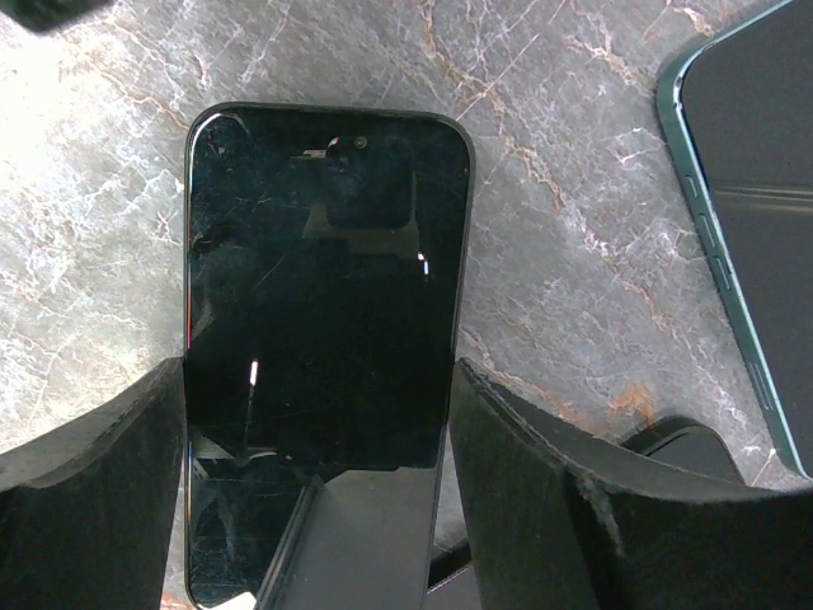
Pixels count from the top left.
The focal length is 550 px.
Query: how far do the fingers have to go forward to get to the phone located at [330, 187]
Measure in inches. Just the number.
Result: 1.0
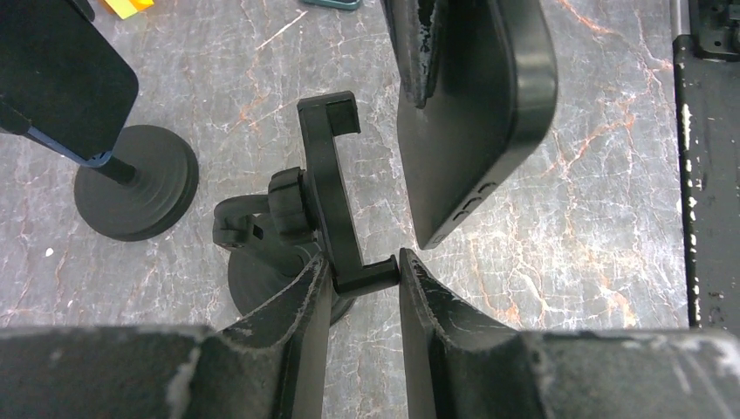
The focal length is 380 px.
Query: how far do the fingers have to go forward to get to the stand located at [134, 195]
Measure in inches. Just the number.
Result: 5.7
